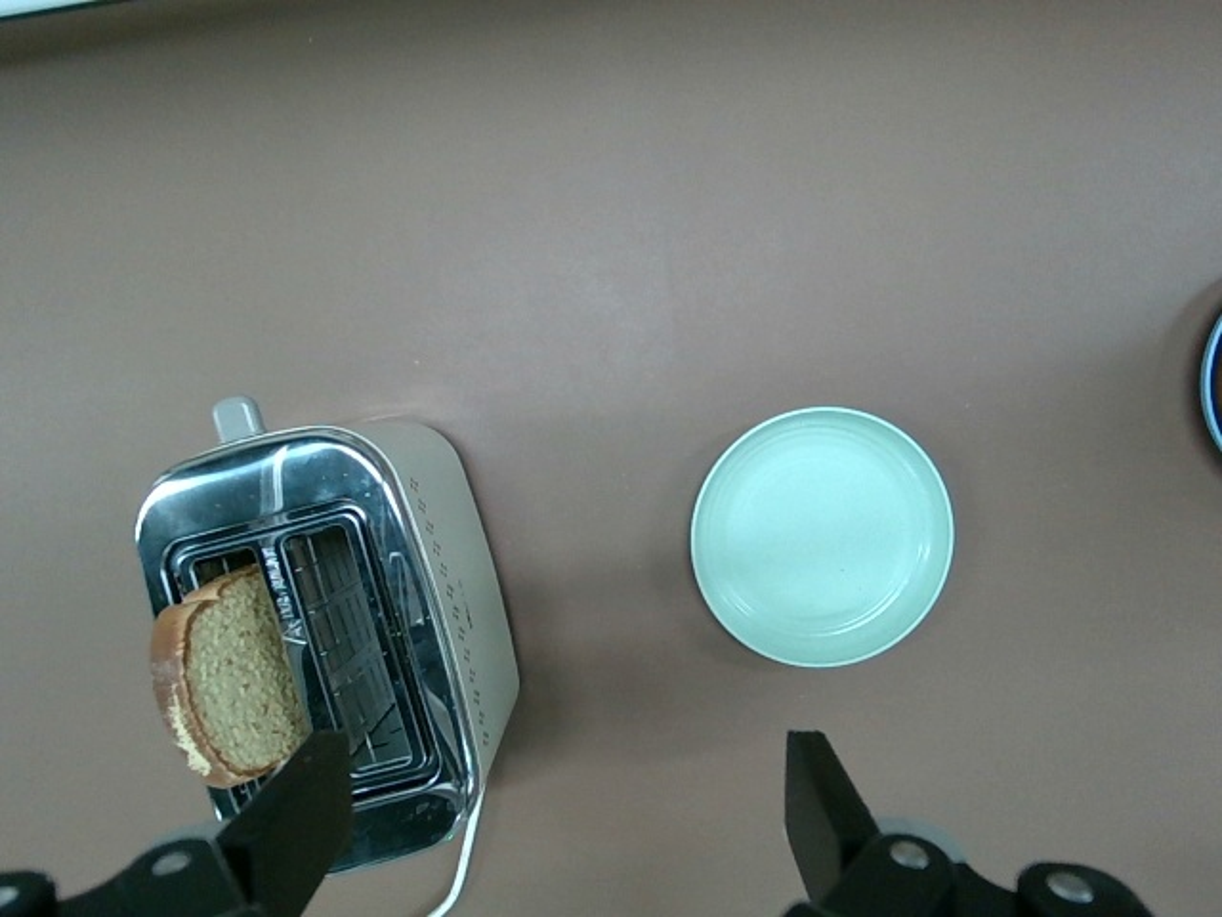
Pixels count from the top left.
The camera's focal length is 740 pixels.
Suppose a toy car drives from the toaster straight to the photo's right side. Does it have to cross the middle of the photo?
=> Yes.
To spot the toaster near the end of an edge-to-edge sweep of the photo, should the sweep begin at the right or left edge?
=> Right.
Swinging the camera right or left: which one points it more at the blue plate located at [825, 520]?
=> Right.
